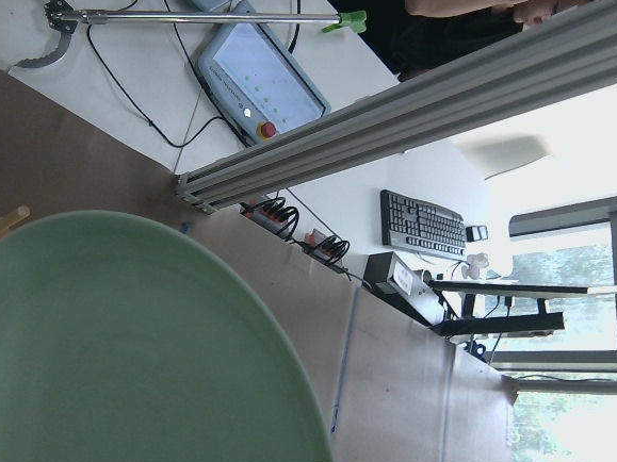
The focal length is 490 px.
[request] Verify: the surface at column 277, row 209 has smaller depth from the camera than the surface at column 317, row 34. True or false?
[reply] True.
[request] Verify: the surface at column 395, row 88 has smaller depth from the camera than the surface at column 68, row 384. True or false?
[reply] False.
[request] Verify: the surface at column 204, row 147 has smaller depth from the camera than the surface at column 12, row 301. True or false?
[reply] False.
[request] Tell me the distance from the camera to the surface at column 122, row 353. Measure in inches. Digits only.
[reply] 7.7
[request] Distance between the surface at column 204, row 147 and the surface at column 277, row 209 please
Measure in inches. Digits only.
[reply] 6.8
[request] What is the distance between the surface at column 68, row 384 and the surface at column 317, row 34, measured point to point? Measure in inches. Digits only.
[reply] 44.2
